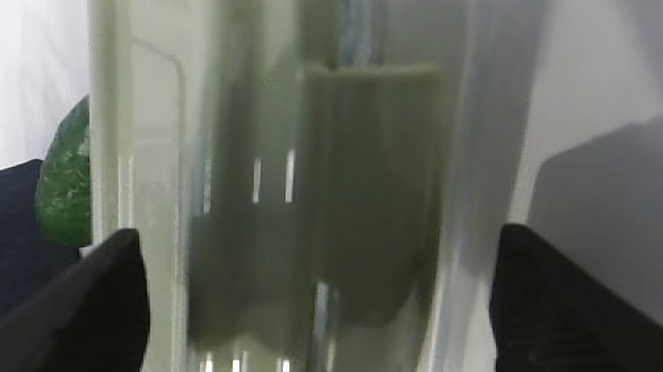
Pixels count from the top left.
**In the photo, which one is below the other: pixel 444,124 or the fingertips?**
the fingertips

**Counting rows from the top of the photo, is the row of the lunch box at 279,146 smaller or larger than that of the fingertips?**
smaller

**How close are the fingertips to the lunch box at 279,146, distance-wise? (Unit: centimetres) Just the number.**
3.4

